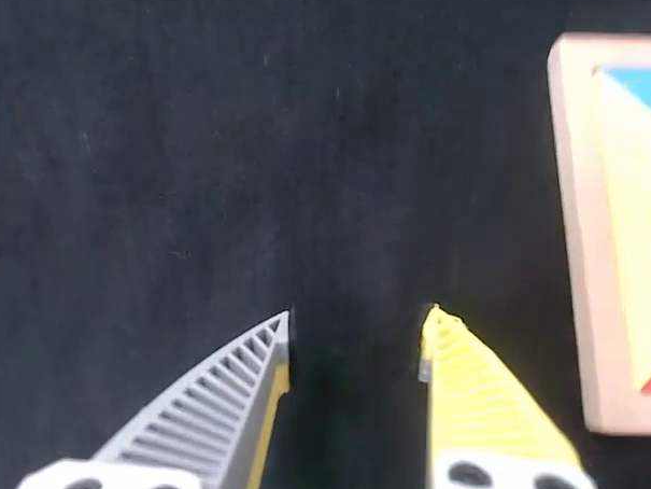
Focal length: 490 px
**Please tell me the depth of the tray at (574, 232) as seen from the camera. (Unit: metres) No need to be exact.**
0.15 m

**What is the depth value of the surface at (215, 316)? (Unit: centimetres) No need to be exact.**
14 cm

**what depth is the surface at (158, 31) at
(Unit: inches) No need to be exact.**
6 in

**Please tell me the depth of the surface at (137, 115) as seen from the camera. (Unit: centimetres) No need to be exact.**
15 cm

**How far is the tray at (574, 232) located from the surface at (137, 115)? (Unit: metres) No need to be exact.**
0.14 m

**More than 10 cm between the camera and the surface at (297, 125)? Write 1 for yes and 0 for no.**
1

